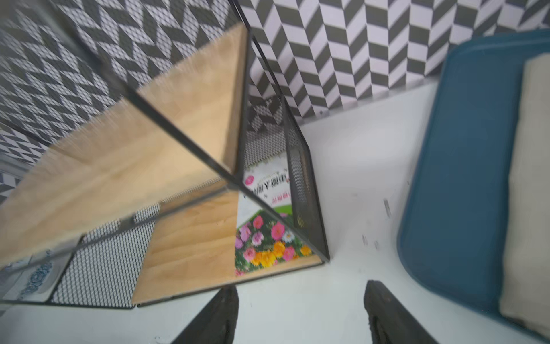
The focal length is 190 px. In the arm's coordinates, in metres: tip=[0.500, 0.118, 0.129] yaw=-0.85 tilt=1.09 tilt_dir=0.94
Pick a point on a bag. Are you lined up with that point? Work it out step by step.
Bag: pixel (267, 238)
Where the gripper would land if lowered straight down: (331, 301)
Offset right in the picture ≈ -0.063 m
Offset up in the picture ≈ 0.060 m
Picture right, in the arm's axes = (cos(yaw), sin(yaw)) = (cos(-0.85), sin(-0.85)) = (0.660, -0.751)
Picture up, in the arm's axes = (-sin(yaw), cos(yaw)) = (0.751, 0.660)
Move = offset right × picture right + offset up × picture up = -0.063 × (0.660, -0.751) + 0.060 × (0.751, 0.660) = (0.003, 0.087) m
New position = tip + move = (0.500, 0.118) + (0.003, 0.087) = (0.503, 0.205) m
Length of the move = √(0.003² + 0.087²) = 0.087 m
Lined up (within 0.02 m)? 0.087 ≥ 0.02, so no
